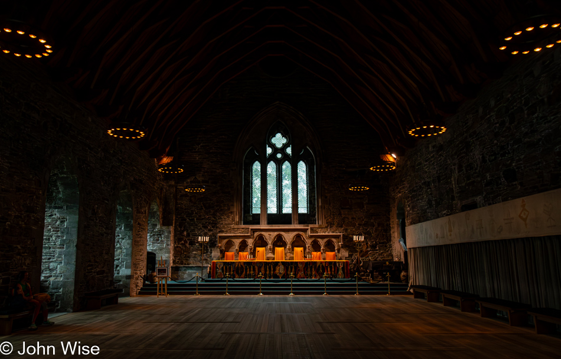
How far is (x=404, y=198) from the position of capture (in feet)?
48.4

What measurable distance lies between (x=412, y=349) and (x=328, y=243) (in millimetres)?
10726

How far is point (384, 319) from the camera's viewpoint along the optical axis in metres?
8.01

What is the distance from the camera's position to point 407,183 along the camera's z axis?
47.3ft

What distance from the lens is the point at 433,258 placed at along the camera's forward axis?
11938 mm

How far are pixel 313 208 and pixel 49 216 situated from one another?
9988 millimetres

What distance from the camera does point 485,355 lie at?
518 centimetres

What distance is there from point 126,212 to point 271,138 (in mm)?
7074

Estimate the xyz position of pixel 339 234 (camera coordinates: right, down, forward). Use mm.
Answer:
(2332, 2168, 16156)

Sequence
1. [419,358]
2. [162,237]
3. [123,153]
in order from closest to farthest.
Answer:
1. [419,358]
2. [123,153]
3. [162,237]

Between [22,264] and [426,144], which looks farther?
[426,144]

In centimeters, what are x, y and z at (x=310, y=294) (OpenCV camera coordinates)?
(94, 364, 1284)

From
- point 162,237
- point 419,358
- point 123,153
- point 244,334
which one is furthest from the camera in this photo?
point 162,237

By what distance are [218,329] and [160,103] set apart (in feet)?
26.8

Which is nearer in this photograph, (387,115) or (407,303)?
(407,303)

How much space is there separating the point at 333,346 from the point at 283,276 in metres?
9.55

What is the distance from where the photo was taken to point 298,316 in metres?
8.38

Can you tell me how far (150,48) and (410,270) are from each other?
10.5m

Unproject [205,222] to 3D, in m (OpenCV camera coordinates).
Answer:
(-3.05, 1.76, 16.47)

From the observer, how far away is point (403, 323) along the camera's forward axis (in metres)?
7.47

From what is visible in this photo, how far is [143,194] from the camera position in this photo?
45.7ft

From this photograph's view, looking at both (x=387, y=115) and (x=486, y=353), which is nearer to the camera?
(x=486, y=353)

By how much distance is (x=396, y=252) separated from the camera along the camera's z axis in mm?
15789
